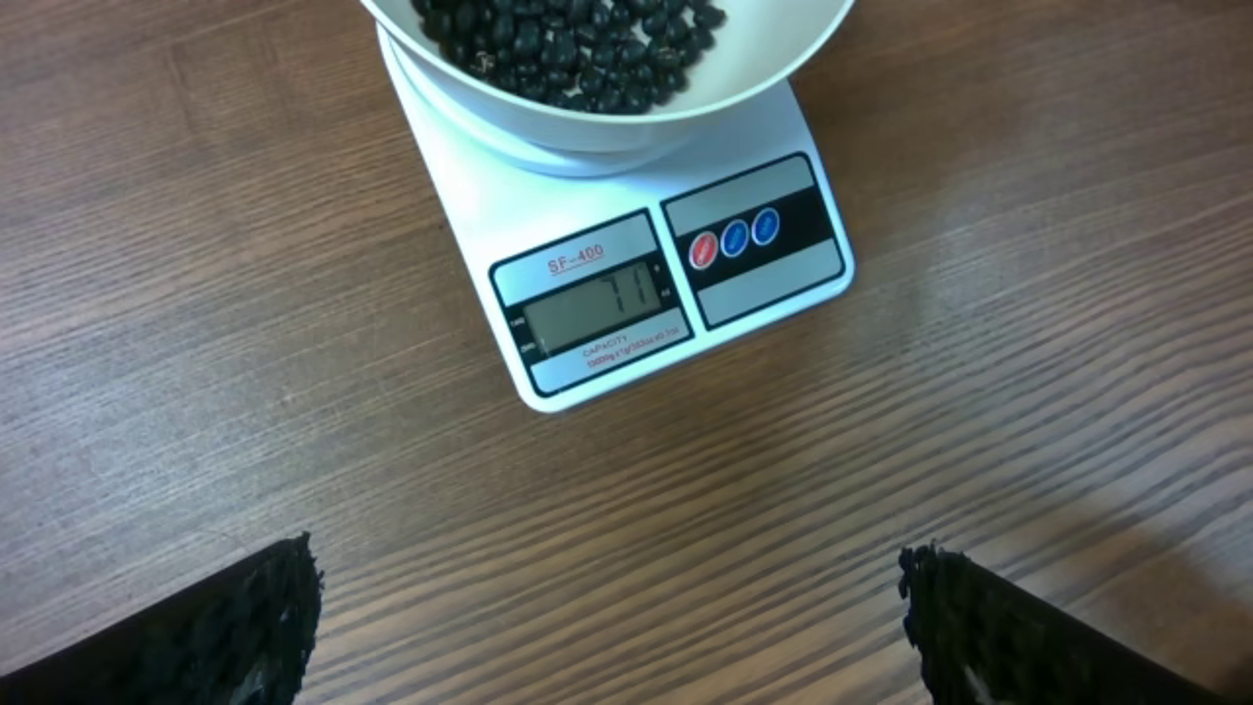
Operator: Ignore everything else; how wide is the display seen at x=611, y=300?
Robot: ~0.8 inches.
Operator: What would the display seen at x=611, y=300 measure tip to tip?
Robot: ~2.0 inches.
Operator: Guess how far the display seen at x=611, y=300 is from the lens.
Robot: ~9.9 inches.
Operator: Find the distance between the white scale and the camera.
Robot: ~10.0 inches.
